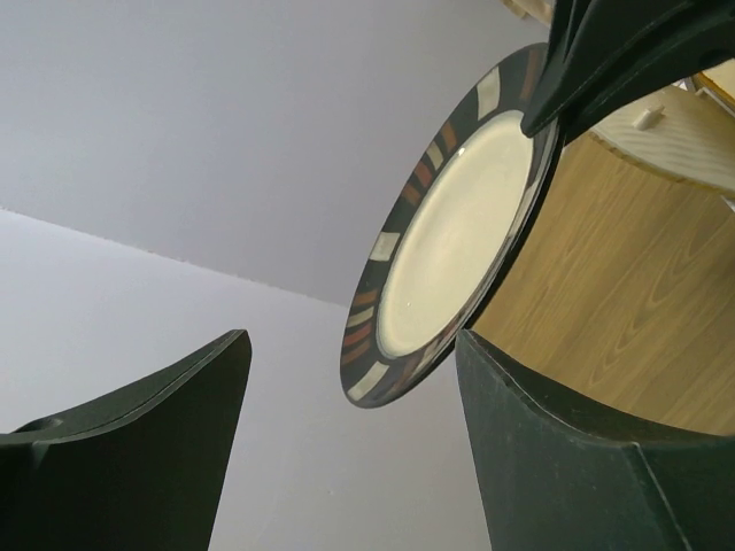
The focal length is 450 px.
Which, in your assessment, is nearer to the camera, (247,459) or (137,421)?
(137,421)

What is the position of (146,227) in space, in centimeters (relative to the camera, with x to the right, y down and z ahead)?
(-36.7, -8.7, 73.1)

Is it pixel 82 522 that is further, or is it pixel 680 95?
pixel 680 95

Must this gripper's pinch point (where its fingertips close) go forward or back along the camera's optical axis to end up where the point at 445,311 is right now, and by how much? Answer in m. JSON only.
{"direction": "forward", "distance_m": 0.093}

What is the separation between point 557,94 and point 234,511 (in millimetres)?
431

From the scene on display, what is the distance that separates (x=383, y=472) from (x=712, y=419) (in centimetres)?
33.5

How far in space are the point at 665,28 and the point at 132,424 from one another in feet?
0.541

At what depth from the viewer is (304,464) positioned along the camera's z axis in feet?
1.633

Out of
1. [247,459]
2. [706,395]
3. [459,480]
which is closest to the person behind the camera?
[706,395]

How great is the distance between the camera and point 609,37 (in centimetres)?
13.5

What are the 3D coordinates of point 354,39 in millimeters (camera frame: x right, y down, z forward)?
(-23, -347, 642)

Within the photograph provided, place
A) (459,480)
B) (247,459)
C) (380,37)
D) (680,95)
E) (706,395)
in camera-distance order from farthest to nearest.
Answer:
(380,37)
(459,480)
(247,459)
(706,395)
(680,95)

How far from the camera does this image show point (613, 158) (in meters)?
0.594

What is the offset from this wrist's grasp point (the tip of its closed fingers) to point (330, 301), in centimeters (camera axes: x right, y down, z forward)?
(-6.9, 1.9, 68.7)

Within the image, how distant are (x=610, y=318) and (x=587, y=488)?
0.521 meters

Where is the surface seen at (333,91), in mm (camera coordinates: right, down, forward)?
(-55, -284, 671)

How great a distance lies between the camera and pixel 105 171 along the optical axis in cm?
68.4

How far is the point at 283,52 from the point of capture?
0.640m

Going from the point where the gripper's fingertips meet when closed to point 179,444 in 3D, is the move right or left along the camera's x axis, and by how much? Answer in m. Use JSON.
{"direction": "left", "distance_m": 0.034}

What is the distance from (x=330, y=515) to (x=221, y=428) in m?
0.389

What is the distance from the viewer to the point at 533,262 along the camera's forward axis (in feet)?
2.277

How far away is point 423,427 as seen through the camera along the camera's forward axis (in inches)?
24.90

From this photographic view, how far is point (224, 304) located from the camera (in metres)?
0.703

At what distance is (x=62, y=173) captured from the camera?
678 mm

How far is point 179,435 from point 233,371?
0.121ft

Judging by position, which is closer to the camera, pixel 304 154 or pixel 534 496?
pixel 534 496

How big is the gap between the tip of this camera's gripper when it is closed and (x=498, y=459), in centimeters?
6.3
